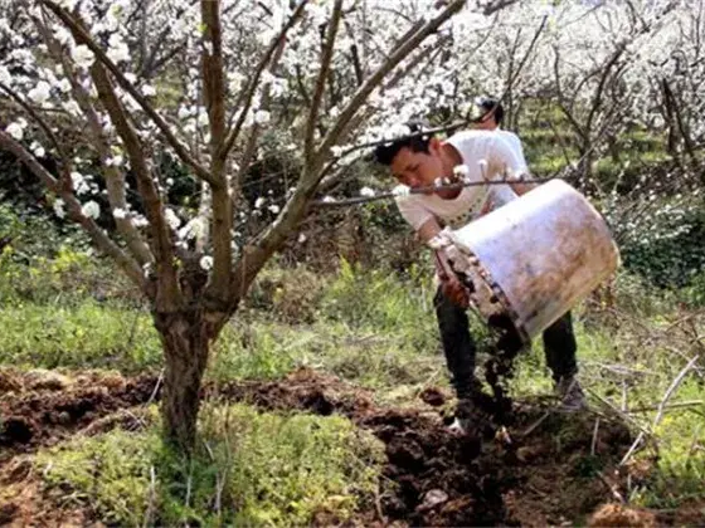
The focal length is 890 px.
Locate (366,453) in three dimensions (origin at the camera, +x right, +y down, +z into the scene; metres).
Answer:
(0.05, 0.63, 2.95)

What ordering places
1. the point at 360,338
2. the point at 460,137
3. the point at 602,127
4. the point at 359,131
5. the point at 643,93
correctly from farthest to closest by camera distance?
the point at 643,93
the point at 602,127
the point at 360,338
the point at 359,131
the point at 460,137

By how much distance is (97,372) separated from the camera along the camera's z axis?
394 centimetres

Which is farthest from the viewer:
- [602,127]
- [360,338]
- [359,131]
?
[602,127]

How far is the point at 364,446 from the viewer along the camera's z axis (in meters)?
2.97

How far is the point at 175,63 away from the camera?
31.5 feet

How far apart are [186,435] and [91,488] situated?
34 cm

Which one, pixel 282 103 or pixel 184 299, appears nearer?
pixel 184 299

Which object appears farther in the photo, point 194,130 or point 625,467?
point 194,130

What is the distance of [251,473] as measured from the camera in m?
2.70

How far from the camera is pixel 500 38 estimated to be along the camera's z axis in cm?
1140

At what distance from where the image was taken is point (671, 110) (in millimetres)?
11762

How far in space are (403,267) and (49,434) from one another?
15.0 feet

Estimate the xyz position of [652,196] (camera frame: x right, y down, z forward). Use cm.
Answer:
(308, -69, 914)

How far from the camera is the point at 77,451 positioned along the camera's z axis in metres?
2.82

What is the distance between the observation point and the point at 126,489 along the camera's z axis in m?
2.60

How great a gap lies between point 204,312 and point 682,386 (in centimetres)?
211

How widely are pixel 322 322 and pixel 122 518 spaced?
2.88m

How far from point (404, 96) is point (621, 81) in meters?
8.30

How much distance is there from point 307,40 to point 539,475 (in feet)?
10.5

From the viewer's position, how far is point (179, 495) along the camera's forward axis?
262 cm

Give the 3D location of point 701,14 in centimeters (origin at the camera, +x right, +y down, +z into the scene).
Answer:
(497, -355, 1266)
